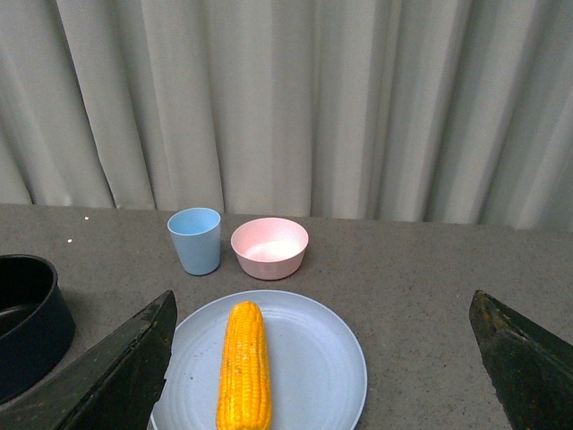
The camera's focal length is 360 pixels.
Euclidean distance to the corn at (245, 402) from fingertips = 26.0 cm
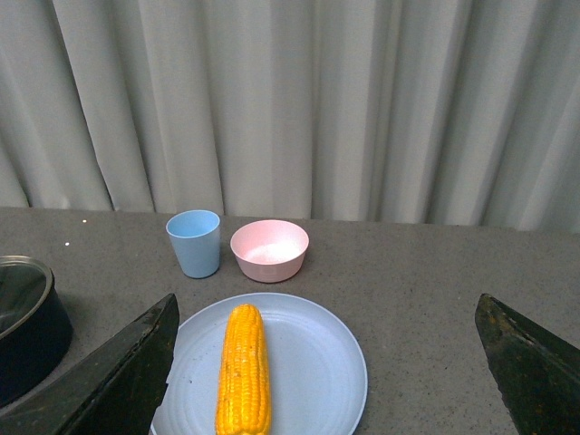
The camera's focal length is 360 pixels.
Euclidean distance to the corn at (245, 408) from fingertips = 26.0 cm
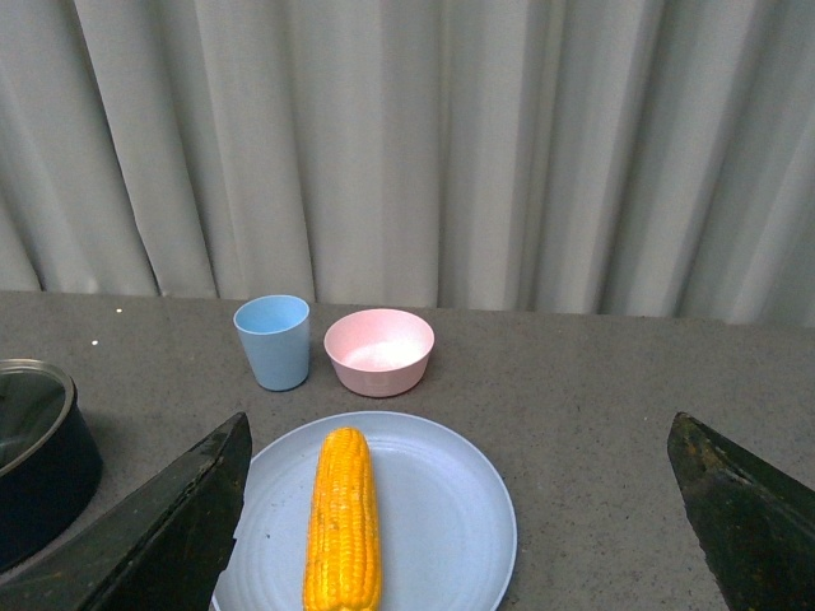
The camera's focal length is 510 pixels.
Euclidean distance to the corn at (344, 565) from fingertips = 26.2 cm
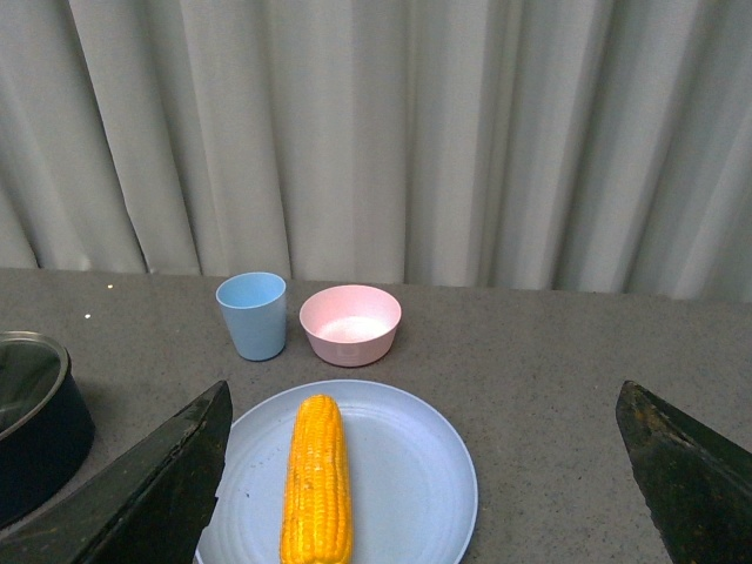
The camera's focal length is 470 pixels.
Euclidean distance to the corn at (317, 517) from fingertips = 26.3 cm
